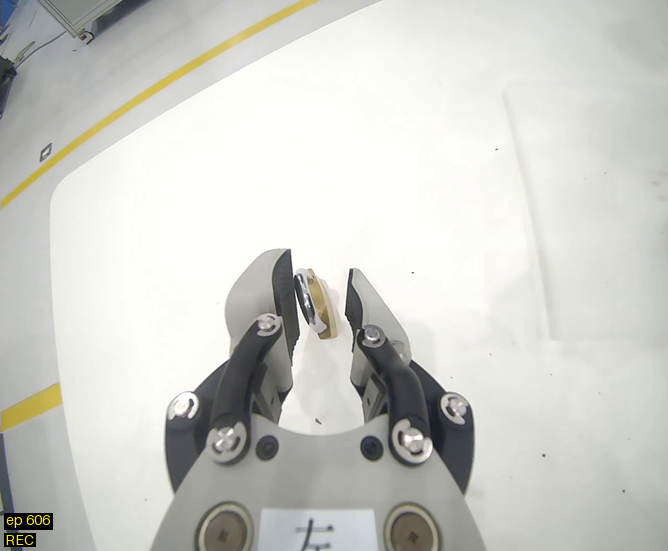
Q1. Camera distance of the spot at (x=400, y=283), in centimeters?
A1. 18.0 cm

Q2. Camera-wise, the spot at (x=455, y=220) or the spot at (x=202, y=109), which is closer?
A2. the spot at (x=455, y=220)

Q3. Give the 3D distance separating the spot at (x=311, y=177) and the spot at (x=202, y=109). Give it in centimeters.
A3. 16.0 cm

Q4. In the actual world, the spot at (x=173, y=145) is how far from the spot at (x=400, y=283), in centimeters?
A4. 27.0 cm

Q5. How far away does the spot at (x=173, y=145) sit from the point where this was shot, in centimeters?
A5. 25.7 cm

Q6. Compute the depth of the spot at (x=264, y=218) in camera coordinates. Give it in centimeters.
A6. 21.5 cm

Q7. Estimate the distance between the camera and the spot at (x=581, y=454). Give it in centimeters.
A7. 13.5 cm

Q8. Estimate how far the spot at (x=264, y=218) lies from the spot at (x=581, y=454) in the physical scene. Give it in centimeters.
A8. 27.4 cm

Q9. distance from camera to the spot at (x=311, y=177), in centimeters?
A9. 21.4 cm

